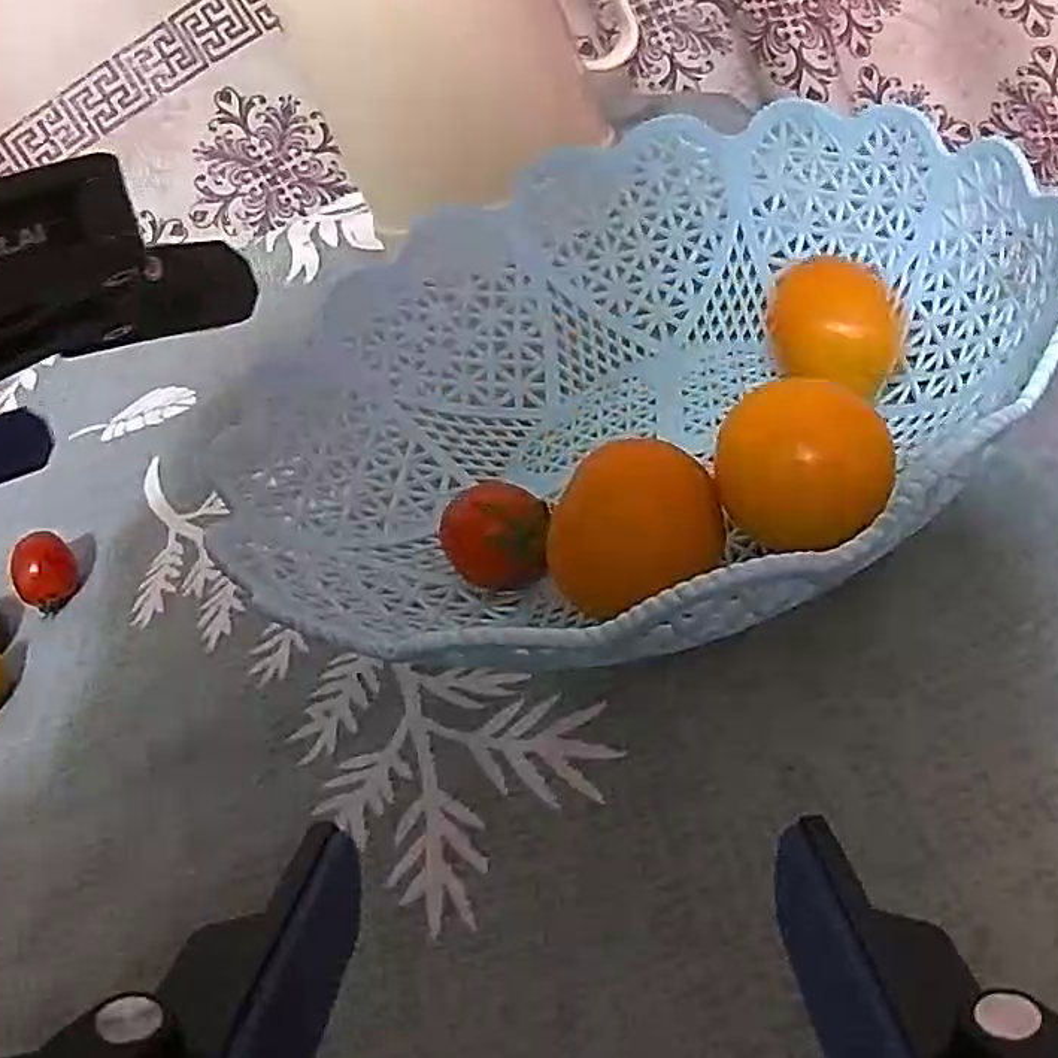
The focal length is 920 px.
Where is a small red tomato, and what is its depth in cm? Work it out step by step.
Location: (496, 533)
Edges: (487, 593), (498, 480)
Apparent size = sqrt((498 - 487)^2 + (593 - 480)^2) = 114 px
Physical size: about 2.7 cm
Distance = focal length * physical size / apparent size = 920 * 2.7 / 114 = 21.8 cm
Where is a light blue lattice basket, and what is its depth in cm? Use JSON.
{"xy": [608, 321], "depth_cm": 28.4}
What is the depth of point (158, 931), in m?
0.185
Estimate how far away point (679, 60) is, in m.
0.598
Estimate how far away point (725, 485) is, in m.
0.183
